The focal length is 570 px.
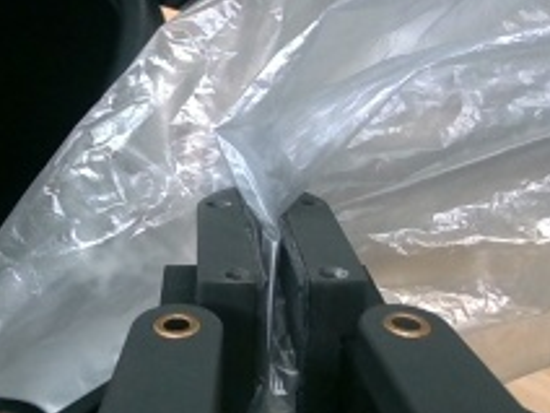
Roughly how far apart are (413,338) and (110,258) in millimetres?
71

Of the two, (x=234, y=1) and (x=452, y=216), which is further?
(x=234, y=1)

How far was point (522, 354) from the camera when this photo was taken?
0.485ft

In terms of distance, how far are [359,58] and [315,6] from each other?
0.024 m

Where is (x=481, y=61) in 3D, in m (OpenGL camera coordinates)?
(0.047, 0.034, -0.136)

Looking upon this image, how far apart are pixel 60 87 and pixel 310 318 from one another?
0.756 ft

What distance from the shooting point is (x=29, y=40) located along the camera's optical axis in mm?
258

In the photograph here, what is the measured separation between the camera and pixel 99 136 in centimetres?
13.7

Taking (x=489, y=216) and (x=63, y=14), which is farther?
(x=63, y=14)

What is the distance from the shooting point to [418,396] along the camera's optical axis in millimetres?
60

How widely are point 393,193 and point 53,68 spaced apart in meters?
0.202

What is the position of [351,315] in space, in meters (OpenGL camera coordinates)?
(0.010, -0.015, -0.079)

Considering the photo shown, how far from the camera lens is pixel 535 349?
5.83 inches

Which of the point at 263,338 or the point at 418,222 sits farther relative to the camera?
the point at 418,222

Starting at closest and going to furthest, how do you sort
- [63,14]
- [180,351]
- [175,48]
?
[180,351]
[175,48]
[63,14]

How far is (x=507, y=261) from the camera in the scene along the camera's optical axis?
5.12 inches

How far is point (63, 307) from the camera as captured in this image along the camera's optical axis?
11.5 cm

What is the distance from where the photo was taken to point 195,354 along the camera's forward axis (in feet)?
0.210

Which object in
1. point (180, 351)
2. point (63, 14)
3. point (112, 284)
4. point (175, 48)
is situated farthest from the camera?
point (63, 14)

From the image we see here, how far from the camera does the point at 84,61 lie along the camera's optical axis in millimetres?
247

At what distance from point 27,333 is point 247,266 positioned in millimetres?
61

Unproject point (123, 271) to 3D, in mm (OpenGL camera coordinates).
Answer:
(-32, -14, -117)

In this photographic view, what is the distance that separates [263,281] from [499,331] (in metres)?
0.078
